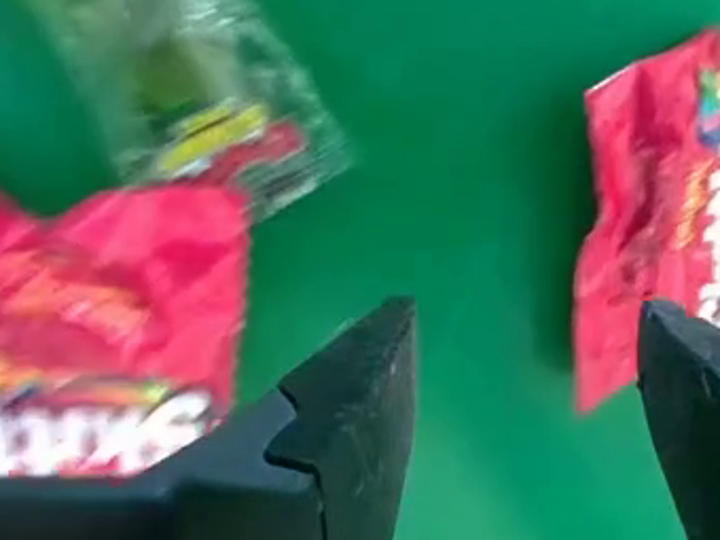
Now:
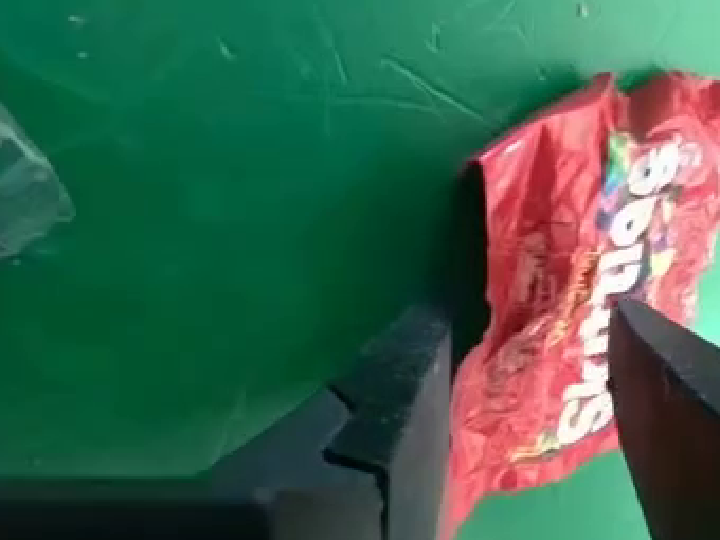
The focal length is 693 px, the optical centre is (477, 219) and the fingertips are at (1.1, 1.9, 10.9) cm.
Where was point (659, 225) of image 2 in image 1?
out of view
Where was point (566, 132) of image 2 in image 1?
[662, 71]
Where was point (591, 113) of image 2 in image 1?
[686, 56]
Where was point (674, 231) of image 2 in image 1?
out of view
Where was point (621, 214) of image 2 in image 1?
out of view
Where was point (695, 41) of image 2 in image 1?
out of view
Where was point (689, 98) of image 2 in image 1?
out of view
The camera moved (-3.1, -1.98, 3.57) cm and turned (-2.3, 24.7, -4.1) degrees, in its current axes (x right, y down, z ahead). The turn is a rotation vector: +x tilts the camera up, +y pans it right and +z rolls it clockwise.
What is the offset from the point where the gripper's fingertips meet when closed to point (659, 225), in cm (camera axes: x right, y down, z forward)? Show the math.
In image 1: out of view, so can't triangulate
Depth ≈ 11.2 cm
Right of the camera = (x − centre x) × depth ÷ focal length = (659 − 477) × 11.2 ÷ 693 = 2.9 cm
Down from the camera = (y − centre y) × depth ÷ focal length = (225 − 219) × 11.2 ÷ 693 = 0.1 cm
Offset = (right, down, depth) − fingertips = (2.9, 0.1, 11.2) − (1.1, 1.9, 10.9) = (1.8, -1.8, 0.3) cm
Would the fingertips close on that exact spot? maybe
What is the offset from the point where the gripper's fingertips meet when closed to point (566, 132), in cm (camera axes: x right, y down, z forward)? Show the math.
In image 1: (662, 71)
Lens distortion: small
Without the rotation = (662, 71) rotated by (2.3, -24.7, 4.1) degrees = (369, 48)
Disparity in x = 369 − 566 = -197 px
Pixels from centre = 369 − 477 = -108 px
Depth = (focal length × move right − pixels from centre × move ahead) ÷ disparity = (693 × (-3.1) − (-108) × 3.57) ÷ (-197) = (-2148.3 − (-385.56)) ÷ (-197) = -1762.74 ÷ (-197) = 8.9 cm
Right of the camera = (x − centre x) × depth ÷ focal length = (566 − 477) × 8.9 ÷ 693 = 1.1 cm
Down from the camera = (y − centre y) × depth ÷ focal length = (132 − 219) × 8.9 ÷ 693 = -1.1 cm
Offset = (right, down, depth) − fingertips = (1.1, -1.1, 8.9) − (1.1, 1.9, 10.9) = (0.0, -3.0, -2.0) cm
Would the fingertips close on that exact spot? no
